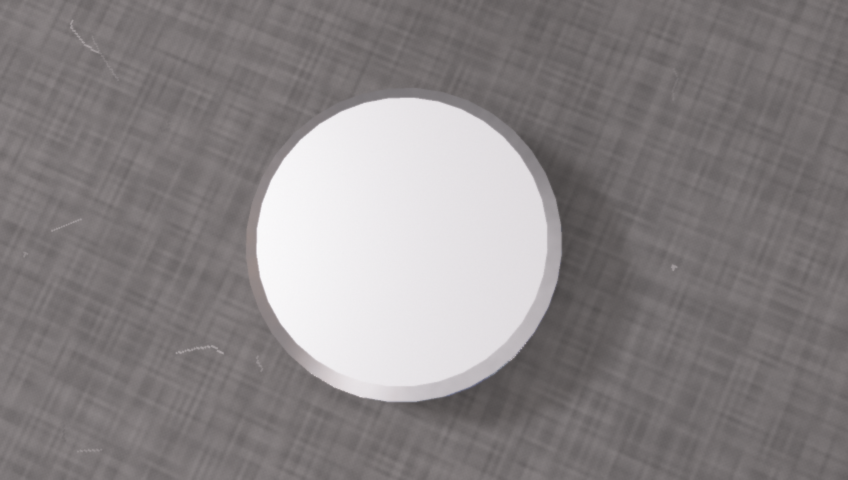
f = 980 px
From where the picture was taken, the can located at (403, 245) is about 259 mm away.
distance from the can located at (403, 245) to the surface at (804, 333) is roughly 120 mm
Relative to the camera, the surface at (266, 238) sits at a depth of 262 mm.
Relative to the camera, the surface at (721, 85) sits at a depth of 295 mm.
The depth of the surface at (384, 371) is 255 mm.
